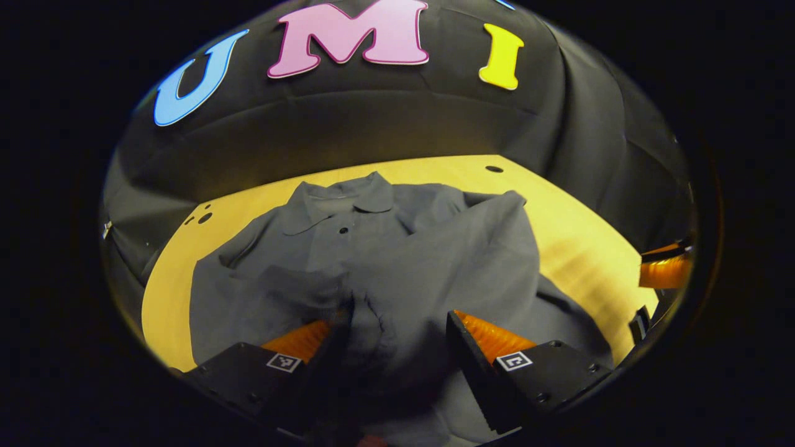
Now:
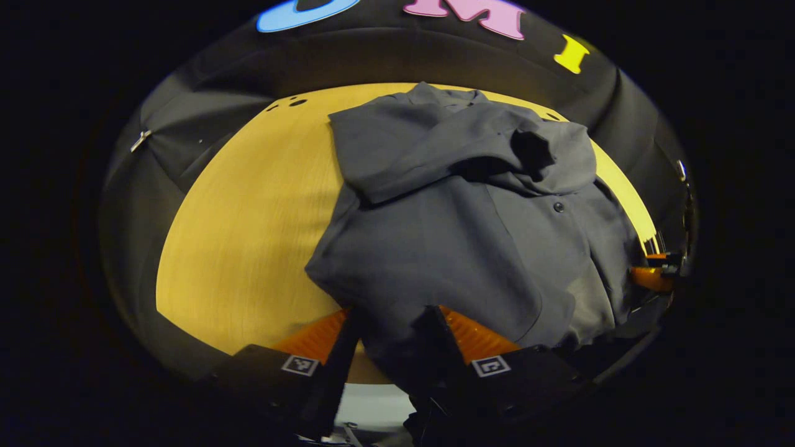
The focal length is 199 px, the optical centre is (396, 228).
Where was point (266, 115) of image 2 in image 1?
[184, 229]
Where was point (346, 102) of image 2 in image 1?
[230, 224]
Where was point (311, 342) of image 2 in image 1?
on the gripper
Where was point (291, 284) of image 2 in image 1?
out of view
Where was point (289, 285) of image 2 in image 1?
out of view
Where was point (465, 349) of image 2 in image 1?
on the gripper
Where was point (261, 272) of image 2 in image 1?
out of view
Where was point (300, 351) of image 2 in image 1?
on the gripper
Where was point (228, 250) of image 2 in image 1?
out of view
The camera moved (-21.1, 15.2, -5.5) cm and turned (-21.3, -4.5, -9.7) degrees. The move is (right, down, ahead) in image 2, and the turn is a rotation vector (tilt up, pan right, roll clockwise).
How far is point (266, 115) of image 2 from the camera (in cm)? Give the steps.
Same point in image 1: (184, 229)
Lens distortion: too large to triangulate
Estimated depth ≈ 38.3 cm
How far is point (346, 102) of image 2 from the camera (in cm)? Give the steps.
Same point in image 1: (230, 224)
Lens distortion: too large to triangulate
Estimated depth ≈ 37.8 cm
